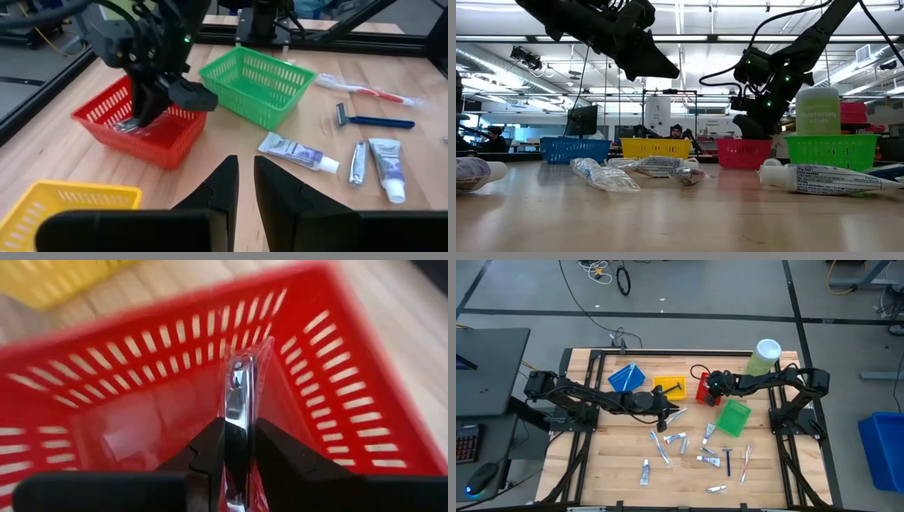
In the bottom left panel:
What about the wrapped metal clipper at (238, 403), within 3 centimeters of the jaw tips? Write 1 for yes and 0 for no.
1

